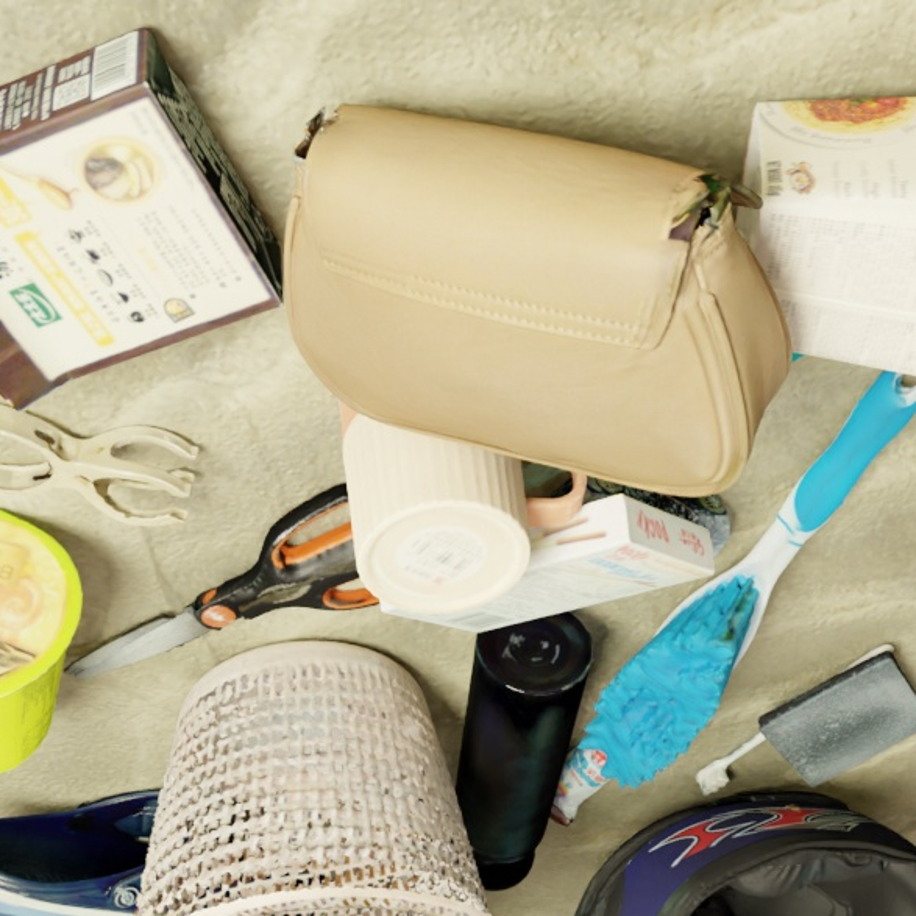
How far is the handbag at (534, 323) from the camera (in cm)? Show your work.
Edges: (285, 243), (790, 355)
Physical span across the line of sight ≈ 20.7 cm
Span in pixels = √((790 - 285)² + (355 - 243)²) = 517 px
Focal length ≈ 1430 px
Depth = focal length · physical span / span in pixels = 1430 · 20.7 / 517 = 57.3 cm
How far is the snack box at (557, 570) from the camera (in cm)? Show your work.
Edges: (380, 608), (706, 529)
Physical span across the line of sight ≈ 17.3 cm
Span in pixels = √((706 - 380)² + (608 - 529)²) = 335 px
Depth = focal length · physical span / span in pixels = 1430 · 17.3 / 335 = 73.8 cm
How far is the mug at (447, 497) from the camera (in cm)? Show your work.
Edges: (350, 503), (583, 503)
Physical span across the line of sight ≈ 10.9 cm
Span in pixels = 583 - 350 = 233 px
Depth = focal length · physical span / span in pixels = 1430 · 10.9 / 233 = 66.9 cm
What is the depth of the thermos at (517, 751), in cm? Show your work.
Edges: (540, 618), (499, 890)
Physical span across the line of sight ≈ 17.3 cm
Span in pixels = √((540 - 499)² + (890 - 618)²) = 275 px
Depth = focal length · physical span / span in pixels = 1430 · 17.3 / 275 = 90.0 cm
